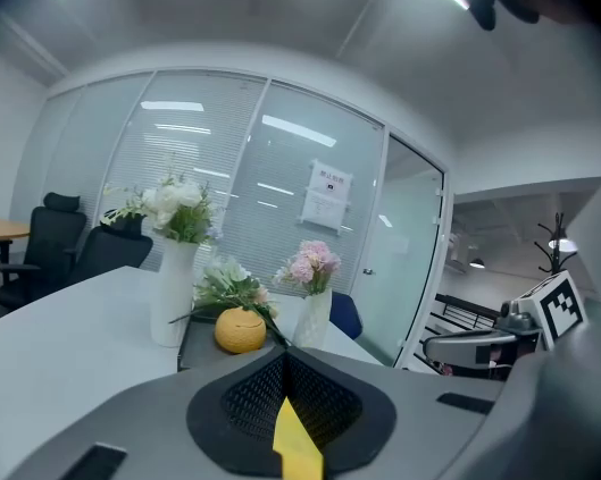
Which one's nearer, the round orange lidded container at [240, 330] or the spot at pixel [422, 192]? the round orange lidded container at [240, 330]
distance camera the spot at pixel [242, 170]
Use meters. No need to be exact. about 1.2 m
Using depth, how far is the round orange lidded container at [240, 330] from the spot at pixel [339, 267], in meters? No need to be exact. about 0.2 m
